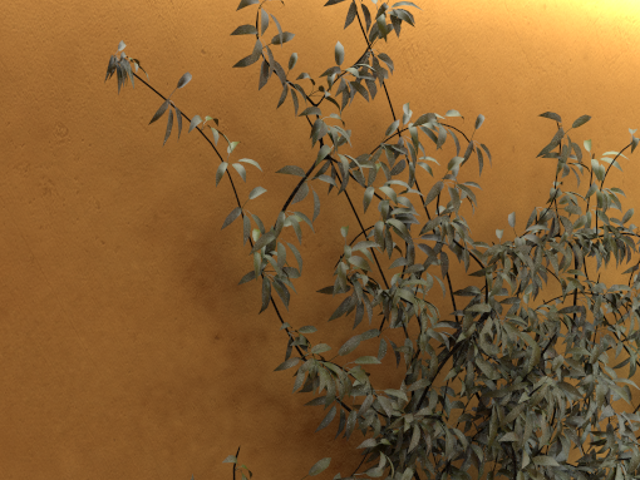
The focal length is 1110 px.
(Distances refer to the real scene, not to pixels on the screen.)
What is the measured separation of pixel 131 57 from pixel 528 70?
1.32m

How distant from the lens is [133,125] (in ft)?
9.11

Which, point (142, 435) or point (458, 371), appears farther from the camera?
point (458, 371)

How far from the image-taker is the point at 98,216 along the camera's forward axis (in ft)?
8.92

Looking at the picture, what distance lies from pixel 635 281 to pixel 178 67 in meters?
1.46

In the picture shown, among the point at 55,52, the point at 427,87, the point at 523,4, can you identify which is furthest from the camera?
the point at 523,4

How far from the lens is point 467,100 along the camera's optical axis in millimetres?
3343

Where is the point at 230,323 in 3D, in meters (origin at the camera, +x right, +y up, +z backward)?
(-0.23, -0.22, -2.90)

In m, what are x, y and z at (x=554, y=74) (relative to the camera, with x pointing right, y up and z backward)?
(0.74, 0.53, -3.54)

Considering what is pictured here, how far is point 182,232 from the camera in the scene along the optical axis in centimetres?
283

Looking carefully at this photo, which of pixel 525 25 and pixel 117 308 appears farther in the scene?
pixel 525 25

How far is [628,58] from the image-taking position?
12.2 ft

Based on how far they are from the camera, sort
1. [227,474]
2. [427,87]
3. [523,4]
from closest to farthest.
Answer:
1. [227,474]
2. [427,87]
3. [523,4]

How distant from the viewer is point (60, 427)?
2.65 m

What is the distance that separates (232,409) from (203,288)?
1.06ft

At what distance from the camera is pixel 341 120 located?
2.89m

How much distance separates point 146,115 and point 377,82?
2.33 ft

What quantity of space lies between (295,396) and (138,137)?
31.5 inches

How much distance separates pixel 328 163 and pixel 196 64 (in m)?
0.41

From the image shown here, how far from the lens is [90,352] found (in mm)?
2698

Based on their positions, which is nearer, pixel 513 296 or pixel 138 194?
pixel 138 194

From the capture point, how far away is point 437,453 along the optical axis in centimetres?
297

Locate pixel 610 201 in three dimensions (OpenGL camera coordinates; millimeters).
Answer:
(901, 122, -3416)
